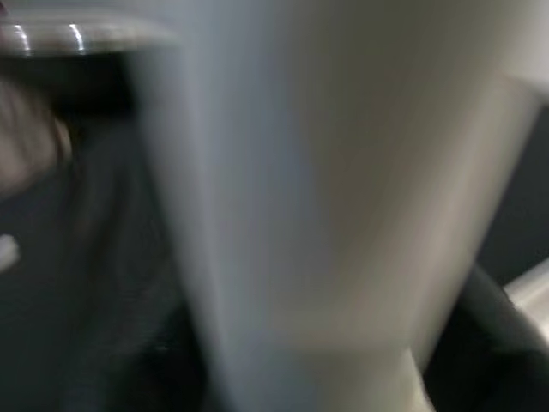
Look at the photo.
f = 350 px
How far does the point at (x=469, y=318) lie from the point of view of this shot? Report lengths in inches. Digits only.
2.4

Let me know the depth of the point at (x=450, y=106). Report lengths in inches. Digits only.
1.8

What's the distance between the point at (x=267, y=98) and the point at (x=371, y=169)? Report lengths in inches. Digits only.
0.7

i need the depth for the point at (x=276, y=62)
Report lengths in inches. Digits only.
1.8

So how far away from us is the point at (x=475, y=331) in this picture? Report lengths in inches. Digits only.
2.4

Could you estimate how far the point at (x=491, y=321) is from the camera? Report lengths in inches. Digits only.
2.4

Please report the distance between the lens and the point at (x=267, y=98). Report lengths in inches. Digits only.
1.9

